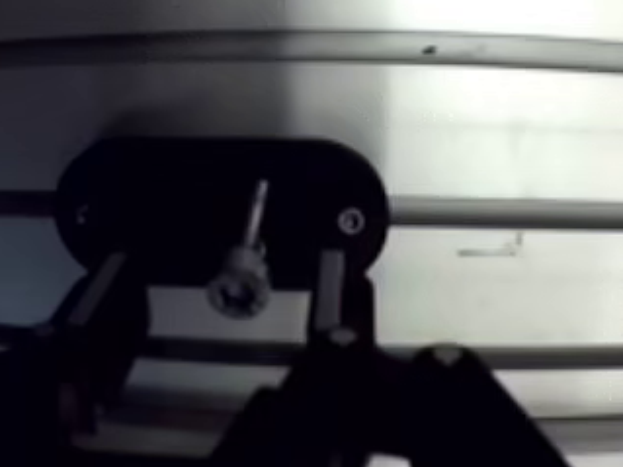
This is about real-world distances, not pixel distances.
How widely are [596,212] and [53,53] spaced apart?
179 millimetres

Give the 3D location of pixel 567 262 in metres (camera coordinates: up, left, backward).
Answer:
(-0.010, -0.081, -0.227)

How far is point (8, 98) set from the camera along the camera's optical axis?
0.745 ft

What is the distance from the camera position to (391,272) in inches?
9.19

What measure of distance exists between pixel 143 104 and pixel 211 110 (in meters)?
0.022

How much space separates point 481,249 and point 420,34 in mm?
68

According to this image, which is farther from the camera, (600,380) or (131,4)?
(600,380)

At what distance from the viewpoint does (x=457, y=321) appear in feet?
0.776

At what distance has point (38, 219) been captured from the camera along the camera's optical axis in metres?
0.240

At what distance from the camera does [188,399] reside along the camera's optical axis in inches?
10.10

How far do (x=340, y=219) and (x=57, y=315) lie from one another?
0.088 m

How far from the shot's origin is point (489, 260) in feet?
0.753

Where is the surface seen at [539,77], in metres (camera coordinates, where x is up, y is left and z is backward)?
(0.046, -0.067, -0.210)

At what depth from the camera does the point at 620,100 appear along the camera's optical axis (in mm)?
210

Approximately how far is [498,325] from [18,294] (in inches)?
6.46

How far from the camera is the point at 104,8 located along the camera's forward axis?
0.705 feet

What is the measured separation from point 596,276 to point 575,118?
52 millimetres

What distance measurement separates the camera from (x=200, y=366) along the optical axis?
252 millimetres

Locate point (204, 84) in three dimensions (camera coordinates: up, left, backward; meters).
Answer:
(0.044, 0.032, -0.220)

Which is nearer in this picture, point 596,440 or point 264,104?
point 264,104

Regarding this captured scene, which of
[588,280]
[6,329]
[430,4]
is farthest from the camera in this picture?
[6,329]

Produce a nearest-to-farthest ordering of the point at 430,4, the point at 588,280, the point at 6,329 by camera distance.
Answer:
the point at 430,4, the point at 588,280, the point at 6,329

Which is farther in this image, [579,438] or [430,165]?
[579,438]
